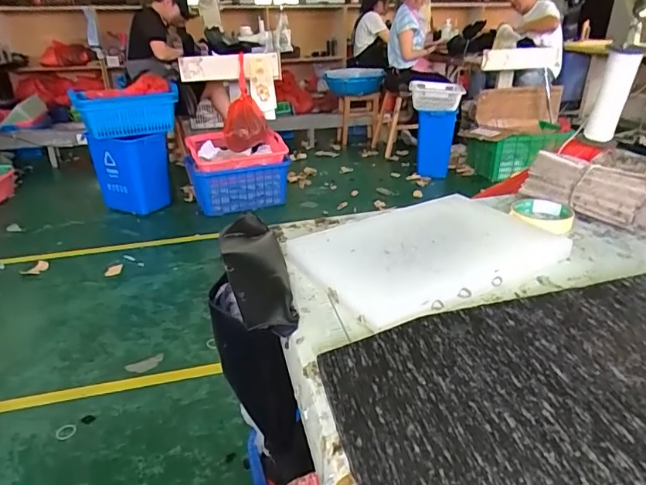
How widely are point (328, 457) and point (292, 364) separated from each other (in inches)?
4.92

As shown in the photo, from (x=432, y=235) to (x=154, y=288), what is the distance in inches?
69.33

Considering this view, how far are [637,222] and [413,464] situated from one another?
529 mm

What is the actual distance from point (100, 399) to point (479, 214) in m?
1.374

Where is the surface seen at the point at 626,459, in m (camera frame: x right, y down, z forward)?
(0.202, 0.144, 0.313)

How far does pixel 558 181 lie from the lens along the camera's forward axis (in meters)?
0.685

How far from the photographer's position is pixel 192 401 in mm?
1492

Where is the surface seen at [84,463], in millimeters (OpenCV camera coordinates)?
(-650, 604, 1305)

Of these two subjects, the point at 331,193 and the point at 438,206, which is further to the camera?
the point at 331,193

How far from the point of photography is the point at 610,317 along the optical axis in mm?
445

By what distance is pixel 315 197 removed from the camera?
2.905 m

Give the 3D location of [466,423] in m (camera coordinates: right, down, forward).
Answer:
(0.105, 0.133, 0.347)

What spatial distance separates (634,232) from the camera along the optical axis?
63.4 cm

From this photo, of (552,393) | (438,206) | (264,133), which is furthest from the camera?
(264,133)

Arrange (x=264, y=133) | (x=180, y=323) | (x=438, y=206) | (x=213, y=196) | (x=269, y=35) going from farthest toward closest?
(x=213, y=196)
(x=264, y=133)
(x=269, y=35)
(x=180, y=323)
(x=438, y=206)

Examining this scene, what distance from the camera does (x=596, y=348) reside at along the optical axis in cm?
40.8

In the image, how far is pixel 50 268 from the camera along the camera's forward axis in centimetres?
246.1

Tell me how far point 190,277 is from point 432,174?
1529 mm

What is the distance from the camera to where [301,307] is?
1.717ft

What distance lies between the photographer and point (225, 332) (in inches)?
23.35

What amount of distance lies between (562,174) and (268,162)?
2020 millimetres

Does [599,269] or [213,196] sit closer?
[599,269]

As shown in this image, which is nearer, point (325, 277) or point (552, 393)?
point (552, 393)
